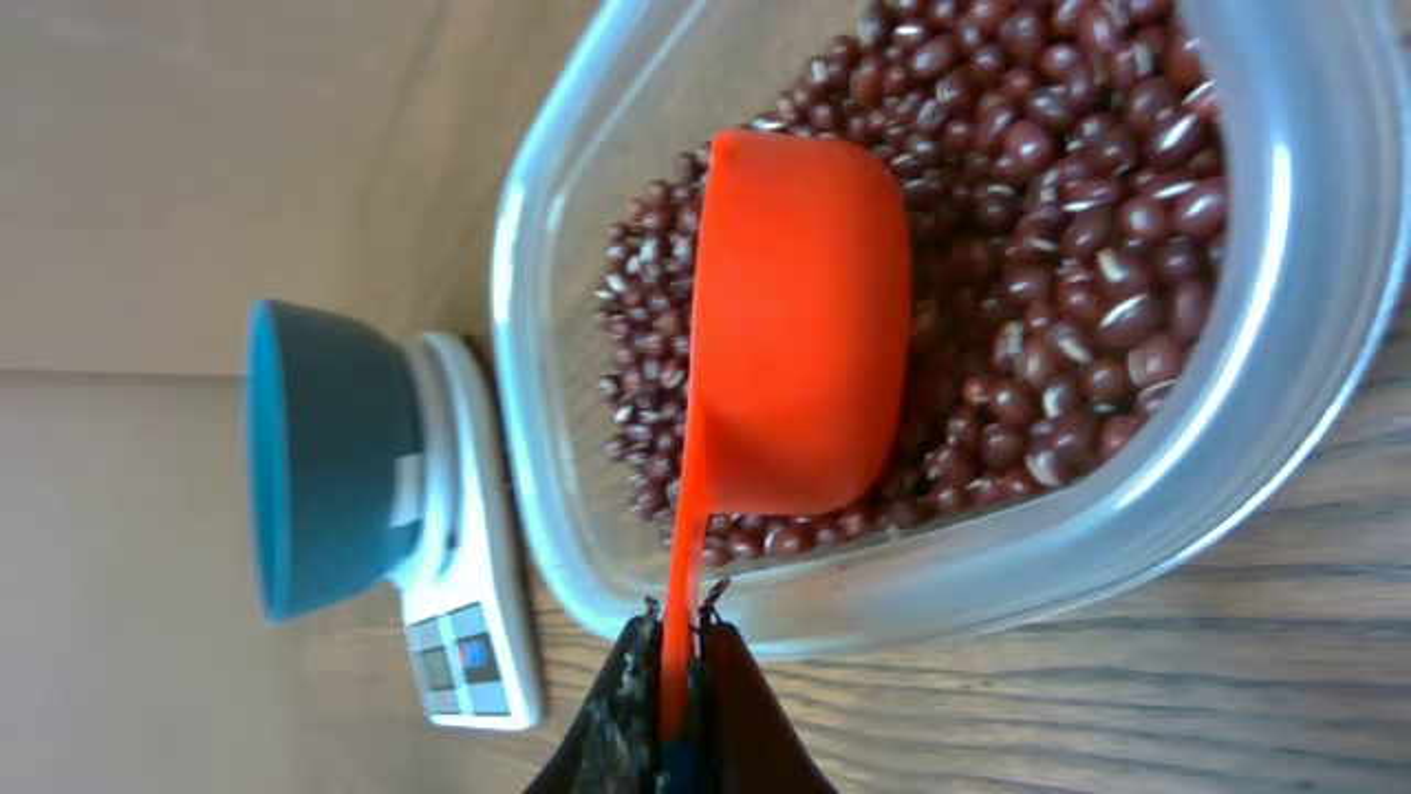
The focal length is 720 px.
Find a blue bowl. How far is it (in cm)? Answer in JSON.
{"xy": [331, 398], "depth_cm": 31.7}
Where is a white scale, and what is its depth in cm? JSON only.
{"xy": [457, 581], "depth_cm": 36.7}
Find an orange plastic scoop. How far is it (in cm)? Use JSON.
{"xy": [801, 327], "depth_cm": 9.9}
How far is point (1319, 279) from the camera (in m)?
0.081
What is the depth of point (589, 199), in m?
0.170
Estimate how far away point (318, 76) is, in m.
0.497
